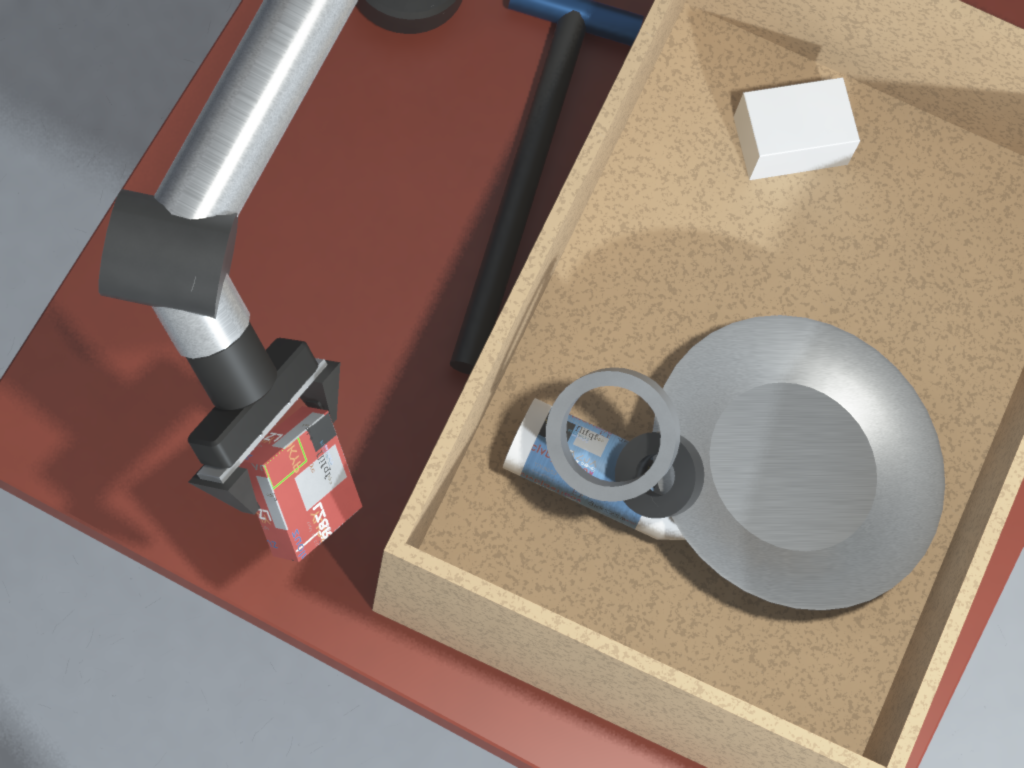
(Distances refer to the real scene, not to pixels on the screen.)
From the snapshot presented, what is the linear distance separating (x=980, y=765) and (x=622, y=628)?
104.3 centimetres

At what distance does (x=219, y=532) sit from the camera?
2.189m

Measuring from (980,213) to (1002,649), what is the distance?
945 mm

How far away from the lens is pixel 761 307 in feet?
7.515

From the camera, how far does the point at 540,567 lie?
2.201m

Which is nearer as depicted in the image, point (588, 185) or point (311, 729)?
point (588, 185)

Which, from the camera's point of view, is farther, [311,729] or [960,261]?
[311,729]

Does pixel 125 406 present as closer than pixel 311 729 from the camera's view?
Yes

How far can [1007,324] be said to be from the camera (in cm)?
230.6

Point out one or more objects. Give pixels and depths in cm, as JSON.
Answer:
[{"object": "box", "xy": [301, 483], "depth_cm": 203.8}, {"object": "plate", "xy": [805, 462], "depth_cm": 221.1}]

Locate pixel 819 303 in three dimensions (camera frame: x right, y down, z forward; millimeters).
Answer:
(250, -65, 2297)

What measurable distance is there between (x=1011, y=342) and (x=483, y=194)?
0.446 metres

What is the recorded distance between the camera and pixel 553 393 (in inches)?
88.55

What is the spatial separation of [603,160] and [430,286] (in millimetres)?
171

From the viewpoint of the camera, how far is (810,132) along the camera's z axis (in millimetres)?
2292

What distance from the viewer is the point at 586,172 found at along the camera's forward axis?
6.995ft

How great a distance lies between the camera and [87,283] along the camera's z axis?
2.245 m

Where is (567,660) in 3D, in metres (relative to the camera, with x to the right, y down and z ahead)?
(0.041, 0.202, 2.068)
